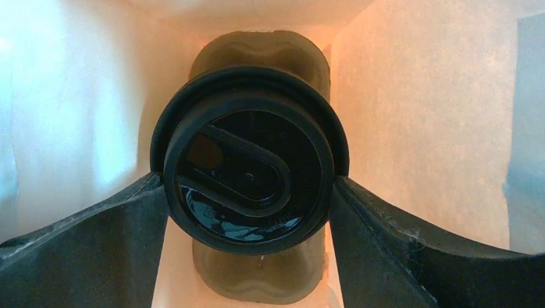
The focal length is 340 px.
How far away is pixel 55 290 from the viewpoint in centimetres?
6.2

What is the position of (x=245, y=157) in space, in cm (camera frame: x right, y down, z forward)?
(-1.1, 0.1, 13.4)

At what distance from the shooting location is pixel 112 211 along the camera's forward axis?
9.4cm

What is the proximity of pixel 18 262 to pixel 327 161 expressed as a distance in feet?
0.336

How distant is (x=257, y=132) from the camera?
0.435ft

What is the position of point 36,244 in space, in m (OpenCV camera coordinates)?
(-0.049, 0.019, 0.068)

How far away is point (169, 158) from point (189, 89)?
28mm

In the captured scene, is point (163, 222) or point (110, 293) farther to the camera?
point (163, 222)

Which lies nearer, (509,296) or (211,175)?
(509,296)

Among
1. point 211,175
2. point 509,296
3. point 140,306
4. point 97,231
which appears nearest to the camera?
point 509,296

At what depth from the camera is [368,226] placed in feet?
0.323

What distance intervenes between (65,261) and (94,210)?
0.031 metres

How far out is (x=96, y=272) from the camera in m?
0.078

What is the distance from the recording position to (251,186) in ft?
0.450

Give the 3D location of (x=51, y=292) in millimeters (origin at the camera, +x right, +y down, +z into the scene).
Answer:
(-41, 26, 61)

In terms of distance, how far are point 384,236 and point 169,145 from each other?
8.3cm

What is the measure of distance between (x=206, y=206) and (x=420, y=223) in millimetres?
80

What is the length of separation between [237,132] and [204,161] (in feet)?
0.057

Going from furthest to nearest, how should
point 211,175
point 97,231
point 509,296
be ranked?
point 211,175 → point 97,231 → point 509,296

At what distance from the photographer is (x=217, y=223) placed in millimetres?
141

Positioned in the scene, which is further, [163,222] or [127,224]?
[163,222]

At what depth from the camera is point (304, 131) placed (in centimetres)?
12.9

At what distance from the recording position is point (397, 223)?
93mm
